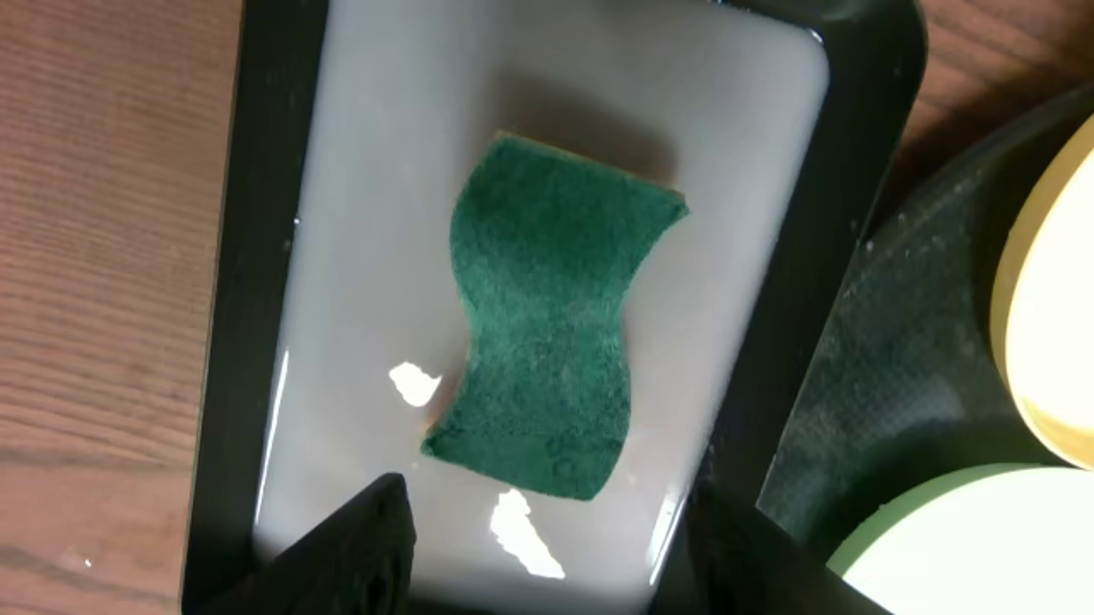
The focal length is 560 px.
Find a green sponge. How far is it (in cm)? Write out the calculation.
Position in the image: (559, 221)
Opposite edges: (497, 479), (584, 159)
Size in the image = √((584 - 497)² + (479 - 159)²) = 332 px
True size ≈ 11.1 cm
Depth = focal length × true size / size in the image = 560 × 11.1 / 332 = 18.7 cm
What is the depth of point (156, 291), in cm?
20.3
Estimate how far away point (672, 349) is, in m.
0.21
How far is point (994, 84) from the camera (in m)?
0.20
